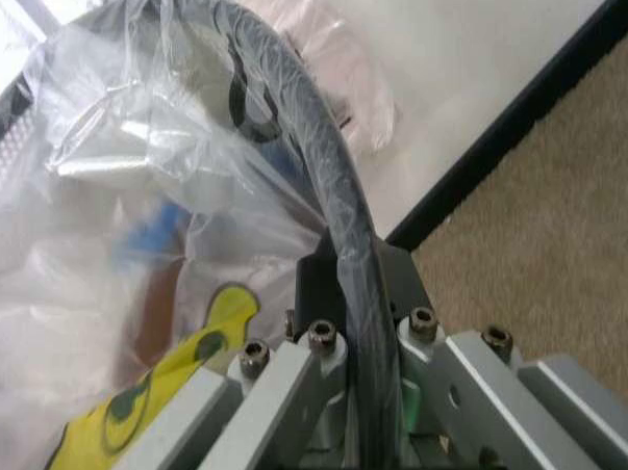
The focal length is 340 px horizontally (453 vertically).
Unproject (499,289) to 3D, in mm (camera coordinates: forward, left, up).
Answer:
(437, -240, -53)

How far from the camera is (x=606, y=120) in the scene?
1.342 feet

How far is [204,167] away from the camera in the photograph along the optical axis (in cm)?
17.2

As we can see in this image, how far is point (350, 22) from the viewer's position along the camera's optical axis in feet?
1.238

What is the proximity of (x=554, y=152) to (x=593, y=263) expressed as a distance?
12.7 cm

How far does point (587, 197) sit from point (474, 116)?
0.149 meters

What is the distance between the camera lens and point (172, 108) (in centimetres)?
16.8

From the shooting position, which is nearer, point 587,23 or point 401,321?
point 401,321

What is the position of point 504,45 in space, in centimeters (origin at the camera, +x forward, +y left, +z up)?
(41.8, -23.4, 17.5)

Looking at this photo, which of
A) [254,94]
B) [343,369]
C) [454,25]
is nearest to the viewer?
[343,369]

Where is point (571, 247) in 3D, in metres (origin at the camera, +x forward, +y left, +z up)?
(0.392, -0.299, -0.011)

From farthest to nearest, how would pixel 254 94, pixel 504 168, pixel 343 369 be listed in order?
pixel 504 168
pixel 254 94
pixel 343 369

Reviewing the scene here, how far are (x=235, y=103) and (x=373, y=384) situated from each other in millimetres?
113

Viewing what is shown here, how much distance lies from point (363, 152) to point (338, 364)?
13.28 inches

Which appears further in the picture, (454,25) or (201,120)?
(454,25)

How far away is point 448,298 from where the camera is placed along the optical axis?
485mm

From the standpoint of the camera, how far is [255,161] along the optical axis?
0.531ft

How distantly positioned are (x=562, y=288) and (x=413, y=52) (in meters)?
0.266

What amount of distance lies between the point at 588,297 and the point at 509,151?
0.617ft

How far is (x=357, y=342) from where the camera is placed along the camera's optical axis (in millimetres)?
88

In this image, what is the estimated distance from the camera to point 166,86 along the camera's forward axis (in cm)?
16.3

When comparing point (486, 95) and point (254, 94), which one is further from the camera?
point (486, 95)

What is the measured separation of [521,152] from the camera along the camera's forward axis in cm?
47.4
